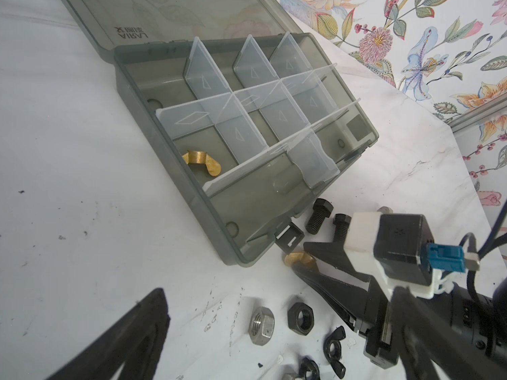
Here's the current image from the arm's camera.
[INFO] the black hex nut @ (x=301, y=317) width (cm): 2.7
[INFO] width (the silver hex nut @ (x=262, y=325)) (cm): 2.3
[INFO] the silver hex nut @ (x=262, y=325) z-depth (cm): 19.0
